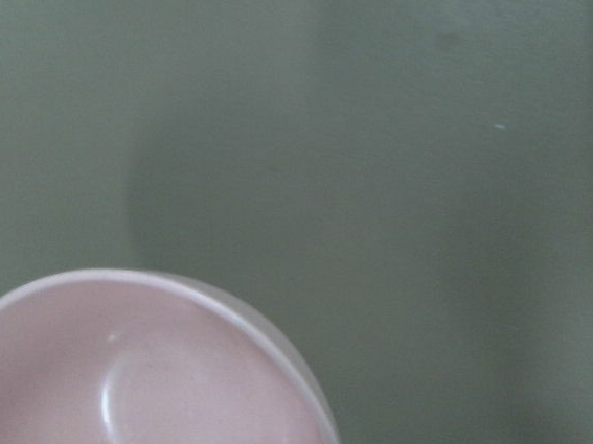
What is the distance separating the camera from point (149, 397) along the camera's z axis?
22.0cm

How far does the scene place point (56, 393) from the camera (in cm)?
20.9

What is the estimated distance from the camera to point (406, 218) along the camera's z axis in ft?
0.819

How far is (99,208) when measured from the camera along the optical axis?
0.301 metres

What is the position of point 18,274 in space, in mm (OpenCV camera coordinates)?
(-185, 35, 323)

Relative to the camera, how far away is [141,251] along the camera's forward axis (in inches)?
11.63

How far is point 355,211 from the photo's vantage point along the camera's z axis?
0.257 meters

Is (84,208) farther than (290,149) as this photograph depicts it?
Yes

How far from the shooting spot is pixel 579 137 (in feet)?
0.737

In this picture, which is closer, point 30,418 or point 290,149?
point 30,418

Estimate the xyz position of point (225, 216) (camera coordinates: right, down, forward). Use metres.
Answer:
(-0.041, -0.003, 0.278)

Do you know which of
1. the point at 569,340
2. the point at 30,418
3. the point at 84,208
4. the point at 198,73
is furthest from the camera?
the point at 84,208

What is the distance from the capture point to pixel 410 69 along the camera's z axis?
243 millimetres

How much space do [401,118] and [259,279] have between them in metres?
0.117

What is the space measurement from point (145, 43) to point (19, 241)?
0.512 feet

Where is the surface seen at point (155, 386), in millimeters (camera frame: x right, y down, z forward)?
(-64, 74, 221)

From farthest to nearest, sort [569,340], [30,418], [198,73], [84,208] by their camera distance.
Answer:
1. [84,208]
2. [198,73]
3. [569,340]
4. [30,418]

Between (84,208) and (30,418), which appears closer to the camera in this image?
(30,418)

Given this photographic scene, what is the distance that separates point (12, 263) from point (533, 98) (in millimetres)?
329

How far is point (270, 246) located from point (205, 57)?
0.371 ft

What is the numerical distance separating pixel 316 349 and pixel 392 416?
0.053 m

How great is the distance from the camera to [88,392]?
0.707ft

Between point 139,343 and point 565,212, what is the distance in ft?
0.683
